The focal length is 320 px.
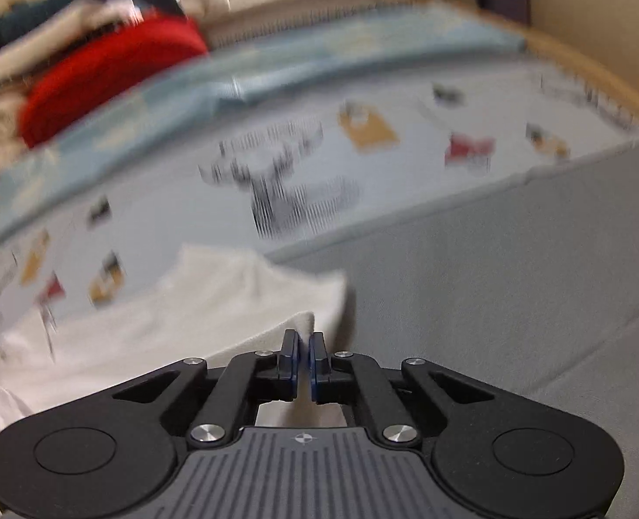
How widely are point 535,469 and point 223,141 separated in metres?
0.555

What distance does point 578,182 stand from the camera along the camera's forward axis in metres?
0.301

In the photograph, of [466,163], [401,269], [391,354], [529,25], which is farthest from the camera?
[529,25]

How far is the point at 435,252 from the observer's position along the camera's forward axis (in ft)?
0.939

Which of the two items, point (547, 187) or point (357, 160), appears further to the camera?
point (357, 160)

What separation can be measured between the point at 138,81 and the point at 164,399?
0.847 m

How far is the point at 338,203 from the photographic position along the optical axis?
13.86 inches

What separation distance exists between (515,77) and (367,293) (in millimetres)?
563

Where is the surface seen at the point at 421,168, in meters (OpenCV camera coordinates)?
(0.121, -0.108, 0.363)

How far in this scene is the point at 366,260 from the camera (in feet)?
0.973

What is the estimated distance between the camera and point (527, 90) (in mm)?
451

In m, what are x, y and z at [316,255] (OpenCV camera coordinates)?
(-0.003, -0.004, 0.312)

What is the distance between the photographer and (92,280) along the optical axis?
0.363 meters

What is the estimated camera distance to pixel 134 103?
645mm

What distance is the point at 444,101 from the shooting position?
0.454 metres

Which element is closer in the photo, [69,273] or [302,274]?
[302,274]

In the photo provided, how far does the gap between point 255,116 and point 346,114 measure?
0.559 feet

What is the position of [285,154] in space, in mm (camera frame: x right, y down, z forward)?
(-47, -147, 436)

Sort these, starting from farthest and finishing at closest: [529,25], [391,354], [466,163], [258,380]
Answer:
1. [529,25]
2. [466,163]
3. [391,354]
4. [258,380]

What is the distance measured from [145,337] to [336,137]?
35.1cm

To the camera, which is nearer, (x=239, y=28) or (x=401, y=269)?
(x=401, y=269)

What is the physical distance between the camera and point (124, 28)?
1.966 ft

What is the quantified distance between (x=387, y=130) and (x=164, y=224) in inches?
13.06
